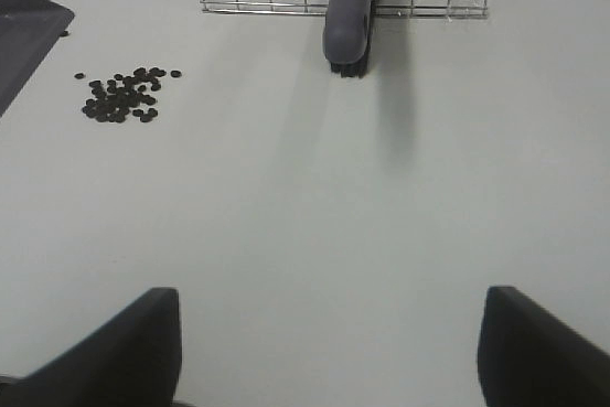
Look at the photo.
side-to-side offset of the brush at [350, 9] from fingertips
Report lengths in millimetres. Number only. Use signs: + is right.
+19
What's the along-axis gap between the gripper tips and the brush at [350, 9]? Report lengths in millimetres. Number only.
268
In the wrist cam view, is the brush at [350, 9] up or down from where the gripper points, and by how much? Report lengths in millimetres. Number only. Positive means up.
+50
